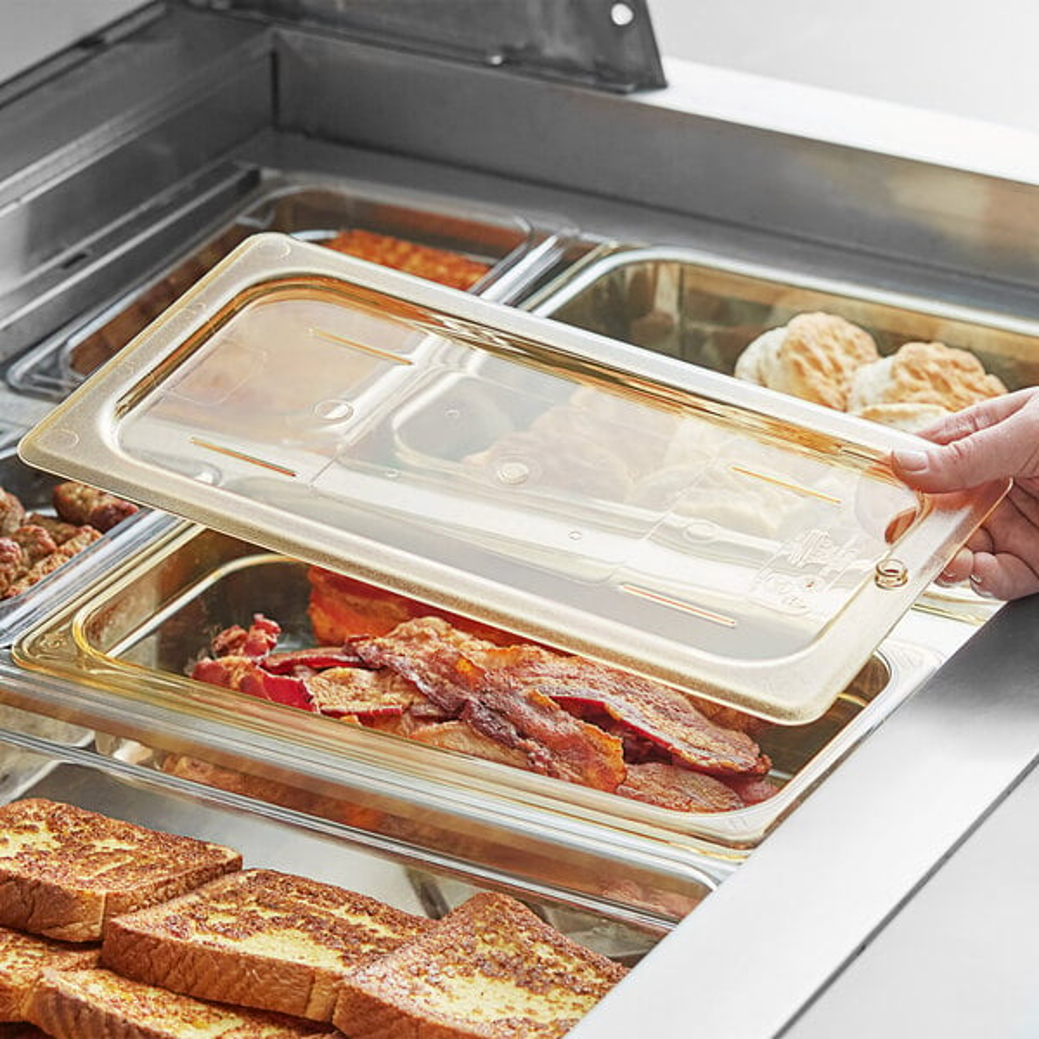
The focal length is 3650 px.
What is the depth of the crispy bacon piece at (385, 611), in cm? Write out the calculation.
Endpoints: (307, 570), (518, 642)
True size: about 8.9 cm
Apparent size = sqrt((518 - 307)^2 + (642 - 570)^2) = 223 px
Distance from the camera = focal length * true size / apparent size = 3650 * 8.9 / 223 = 145.7 cm
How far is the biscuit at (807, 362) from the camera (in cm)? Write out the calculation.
Endpoints: (734, 373), (878, 354)
True size: about 6.4 cm
Apparent size = sqrt((878 - 734)^2 + (373 - 354)^2) = 145 px
Distance from the camera = focal length * true size / apparent size = 3650 * 6.4 / 145 = 161.1 cm
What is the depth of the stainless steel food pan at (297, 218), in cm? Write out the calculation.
Endpoints: (3, 380), (559, 260)
True size: about 26.6 cm
Apparent size = sqrt((559 - 3)^2 + (380 - 260)^2) = 569 px
Distance from the camera = focal length * true size / apparent size = 3650 * 26.6 / 569 = 170.6 cm
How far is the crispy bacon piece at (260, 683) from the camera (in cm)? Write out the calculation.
Endpoints: (195, 663), (312, 696)
True size: about 4.6 cm
Apparent size = sqrt((312 - 195)^2 + (696 - 663)^2) = 122 px
Distance from the camera = focal length * true size / apparent size = 3650 * 4.6 / 122 = 137.6 cm
